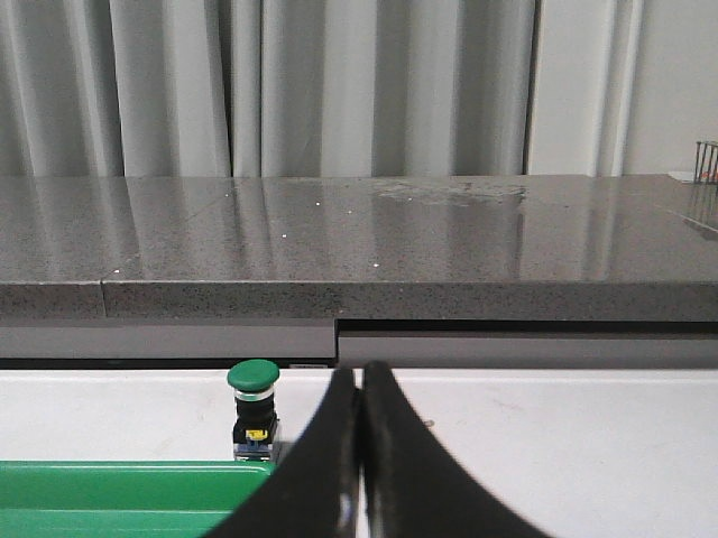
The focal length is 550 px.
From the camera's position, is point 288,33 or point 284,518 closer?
point 284,518

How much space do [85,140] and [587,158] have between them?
98.0cm

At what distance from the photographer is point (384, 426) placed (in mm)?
87

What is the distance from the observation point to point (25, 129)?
1099 mm

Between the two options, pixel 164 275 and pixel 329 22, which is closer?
pixel 164 275

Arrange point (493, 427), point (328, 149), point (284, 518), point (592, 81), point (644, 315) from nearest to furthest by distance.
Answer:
1. point (284, 518)
2. point (493, 427)
3. point (644, 315)
4. point (592, 81)
5. point (328, 149)

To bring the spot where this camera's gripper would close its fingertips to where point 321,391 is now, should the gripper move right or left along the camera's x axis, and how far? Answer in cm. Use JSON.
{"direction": "left", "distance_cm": 3.6}

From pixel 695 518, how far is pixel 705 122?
33.81 inches

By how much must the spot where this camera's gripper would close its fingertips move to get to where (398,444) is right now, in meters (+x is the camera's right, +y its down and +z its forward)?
(0.003, -0.004, -0.035)

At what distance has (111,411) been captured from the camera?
19.61 inches

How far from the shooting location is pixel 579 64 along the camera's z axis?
98.9 centimetres

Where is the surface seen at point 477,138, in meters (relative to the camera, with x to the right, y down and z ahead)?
(0.233, -0.225, 1.061)

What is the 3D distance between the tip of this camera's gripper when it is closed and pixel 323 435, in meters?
0.033

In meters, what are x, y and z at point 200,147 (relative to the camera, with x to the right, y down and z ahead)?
(-0.309, -0.216, 1.102)

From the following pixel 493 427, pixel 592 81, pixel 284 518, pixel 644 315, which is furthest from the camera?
pixel 592 81

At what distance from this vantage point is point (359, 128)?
1.080m

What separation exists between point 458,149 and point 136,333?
2.343 ft

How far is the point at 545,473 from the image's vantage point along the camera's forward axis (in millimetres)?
416

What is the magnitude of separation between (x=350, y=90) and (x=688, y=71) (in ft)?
1.965

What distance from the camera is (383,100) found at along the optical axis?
3.465ft

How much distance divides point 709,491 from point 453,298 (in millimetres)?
243

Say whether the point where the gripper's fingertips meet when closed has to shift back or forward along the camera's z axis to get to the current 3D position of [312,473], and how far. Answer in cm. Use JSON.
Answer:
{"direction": "back", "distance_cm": 4.2}

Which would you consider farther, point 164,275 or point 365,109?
point 365,109

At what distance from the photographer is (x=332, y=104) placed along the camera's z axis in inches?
42.41

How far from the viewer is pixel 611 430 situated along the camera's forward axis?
1.526 ft

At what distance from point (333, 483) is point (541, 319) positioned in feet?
1.634

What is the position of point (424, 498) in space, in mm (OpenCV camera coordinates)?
(8, 30, 68)
